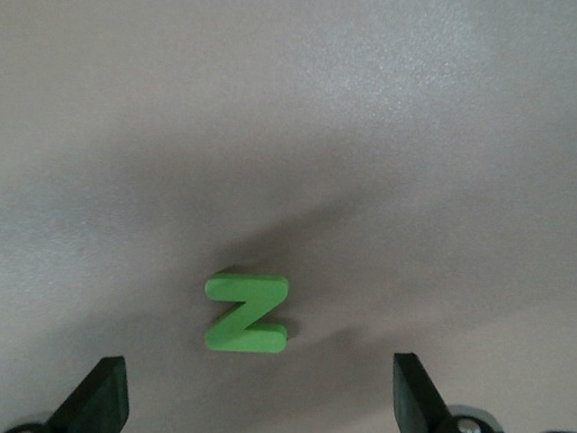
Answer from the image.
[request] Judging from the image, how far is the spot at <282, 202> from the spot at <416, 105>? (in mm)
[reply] Around 63 millimetres, point to point.
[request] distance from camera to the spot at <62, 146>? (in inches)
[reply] 7.0 inches.
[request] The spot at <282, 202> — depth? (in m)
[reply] Somewhere near 0.178 metres.
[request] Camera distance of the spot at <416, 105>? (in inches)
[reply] Estimated at 6.6 inches.
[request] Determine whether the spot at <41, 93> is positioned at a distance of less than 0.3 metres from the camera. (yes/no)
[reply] Yes
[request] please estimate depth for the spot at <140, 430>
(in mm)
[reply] It's about 199 millimetres away.
